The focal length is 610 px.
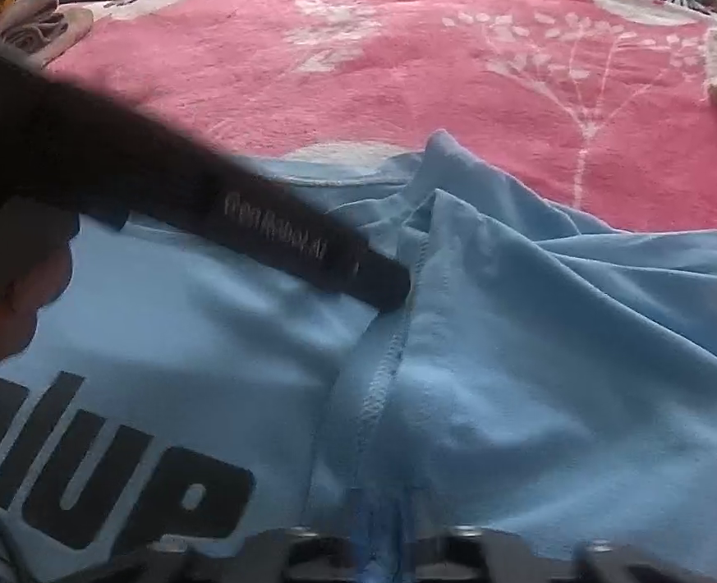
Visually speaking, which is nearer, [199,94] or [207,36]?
[199,94]

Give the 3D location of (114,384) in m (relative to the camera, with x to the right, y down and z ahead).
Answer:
(-0.090, 0.033, 0.211)

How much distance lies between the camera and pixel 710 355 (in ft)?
0.545

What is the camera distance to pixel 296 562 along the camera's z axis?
8.7 centimetres

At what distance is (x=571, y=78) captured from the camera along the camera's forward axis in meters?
0.359

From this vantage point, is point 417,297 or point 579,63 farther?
point 579,63

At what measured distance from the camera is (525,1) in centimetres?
46.2

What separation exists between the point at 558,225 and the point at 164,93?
0.321m

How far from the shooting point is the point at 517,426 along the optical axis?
17.1 cm

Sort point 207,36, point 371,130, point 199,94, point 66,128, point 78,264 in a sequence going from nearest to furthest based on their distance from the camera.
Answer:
point 66,128 < point 78,264 < point 371,130 < point 199,94 < point 207,36

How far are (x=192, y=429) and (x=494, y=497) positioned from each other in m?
0.099

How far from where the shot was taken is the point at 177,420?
19.5cm

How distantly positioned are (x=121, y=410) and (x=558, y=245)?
172 millimetres

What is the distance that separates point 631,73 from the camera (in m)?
0.359

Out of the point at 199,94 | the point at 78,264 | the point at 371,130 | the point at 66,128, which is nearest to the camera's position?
the point at 66,128

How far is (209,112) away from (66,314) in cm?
19.2

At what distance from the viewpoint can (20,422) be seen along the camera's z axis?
204 millimetres

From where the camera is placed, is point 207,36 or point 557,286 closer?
point 557,286

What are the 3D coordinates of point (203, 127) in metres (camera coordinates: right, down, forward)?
(-0.100, -0.106, 0.375)

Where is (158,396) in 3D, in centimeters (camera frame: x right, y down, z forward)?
(-7.1, 3.6, 20.4)

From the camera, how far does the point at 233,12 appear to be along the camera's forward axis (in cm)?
53.5

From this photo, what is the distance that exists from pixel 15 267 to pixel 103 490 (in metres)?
0.080

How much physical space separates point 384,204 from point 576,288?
0.345 feet
